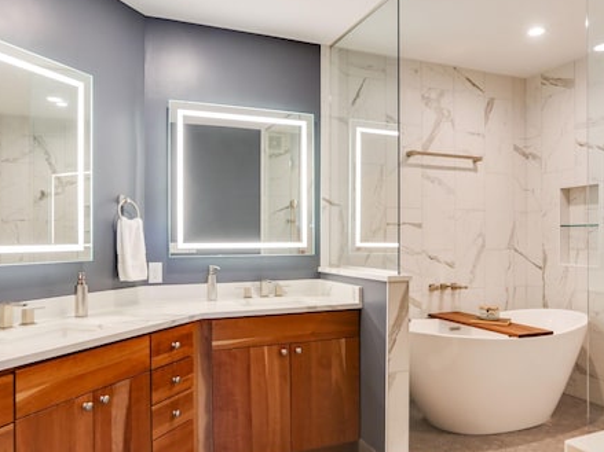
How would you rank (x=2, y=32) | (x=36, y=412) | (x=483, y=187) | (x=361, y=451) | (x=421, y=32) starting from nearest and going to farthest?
(x=36, y=412) < (x=2, y=32) < (x=361, y=451) < (x=421, y=32) < (x=483, y=187)

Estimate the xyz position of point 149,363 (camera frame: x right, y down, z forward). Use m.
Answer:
(-0.66, 0.60, 2.08)

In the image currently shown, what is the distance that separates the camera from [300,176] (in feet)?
10.4

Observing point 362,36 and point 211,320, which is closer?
point 211,320

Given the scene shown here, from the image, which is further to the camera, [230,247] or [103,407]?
[230,247]

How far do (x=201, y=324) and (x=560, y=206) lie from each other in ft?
9.80

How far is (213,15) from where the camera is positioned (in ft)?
9.31

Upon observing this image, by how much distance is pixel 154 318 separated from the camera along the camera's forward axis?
2224mm

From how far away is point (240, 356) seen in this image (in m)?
2.46

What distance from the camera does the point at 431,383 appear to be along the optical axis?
9.27 ft

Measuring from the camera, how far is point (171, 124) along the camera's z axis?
2.90 meters

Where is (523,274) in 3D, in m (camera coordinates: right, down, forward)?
(1.90, 0.41, 3.97)

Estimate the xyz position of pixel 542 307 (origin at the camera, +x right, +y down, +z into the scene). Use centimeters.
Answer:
(201, 68, 386)

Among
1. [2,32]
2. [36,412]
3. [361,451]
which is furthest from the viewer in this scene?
[361,451]

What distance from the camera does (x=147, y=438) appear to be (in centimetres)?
206

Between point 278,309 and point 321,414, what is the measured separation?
0.64m

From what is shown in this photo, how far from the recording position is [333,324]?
2.64 m

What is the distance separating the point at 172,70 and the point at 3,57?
97 centimetres

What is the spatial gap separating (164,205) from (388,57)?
160 centimetres

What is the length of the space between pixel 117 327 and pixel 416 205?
95.5 inches

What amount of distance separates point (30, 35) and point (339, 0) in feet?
5.12

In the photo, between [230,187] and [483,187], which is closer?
[230,187]

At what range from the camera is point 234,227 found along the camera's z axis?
3.01 meters
